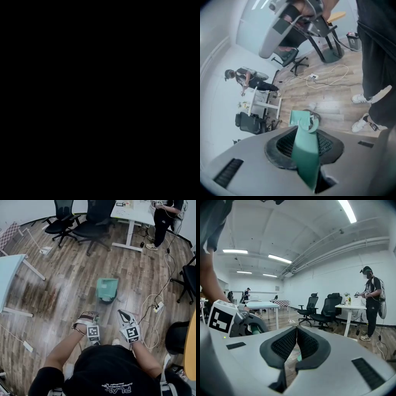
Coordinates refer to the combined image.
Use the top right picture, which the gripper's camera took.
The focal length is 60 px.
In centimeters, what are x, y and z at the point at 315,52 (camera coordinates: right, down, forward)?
(49.5, -132.1, 138.7)

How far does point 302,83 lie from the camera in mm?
1315

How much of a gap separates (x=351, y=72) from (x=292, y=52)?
1.45 m

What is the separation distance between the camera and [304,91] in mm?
1195

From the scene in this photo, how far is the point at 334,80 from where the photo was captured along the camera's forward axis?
33.23 inches

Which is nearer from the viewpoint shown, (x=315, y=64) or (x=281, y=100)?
(x=315, y=64)

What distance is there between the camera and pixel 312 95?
1.04 metres

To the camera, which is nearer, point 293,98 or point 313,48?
point 293,98

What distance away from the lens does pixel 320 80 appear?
101.8cm

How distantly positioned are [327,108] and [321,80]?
0.53 metres

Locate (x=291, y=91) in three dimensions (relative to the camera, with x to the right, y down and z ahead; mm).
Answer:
(-165, -164, 1492)

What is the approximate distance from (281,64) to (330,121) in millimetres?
1724

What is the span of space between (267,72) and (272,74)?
30.7 centimetres

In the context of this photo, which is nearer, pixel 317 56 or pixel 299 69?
pixel 317 56

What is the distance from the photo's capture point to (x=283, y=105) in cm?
154.2

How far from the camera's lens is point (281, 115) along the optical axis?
1.49 metres

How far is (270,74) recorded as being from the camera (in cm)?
256.8
